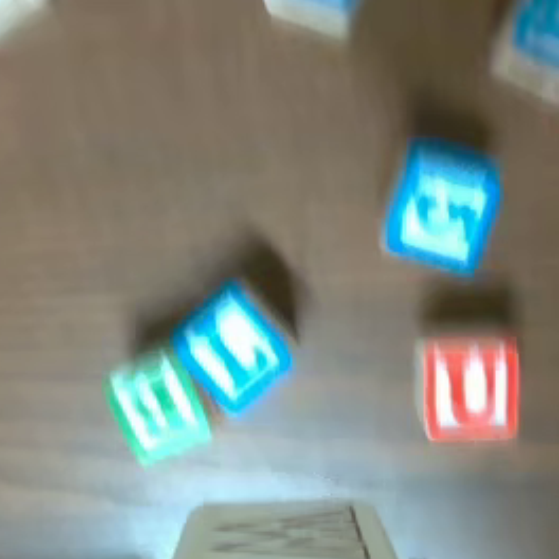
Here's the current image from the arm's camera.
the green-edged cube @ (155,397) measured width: 30 millimeters.
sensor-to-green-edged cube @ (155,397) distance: 239 millimeters.
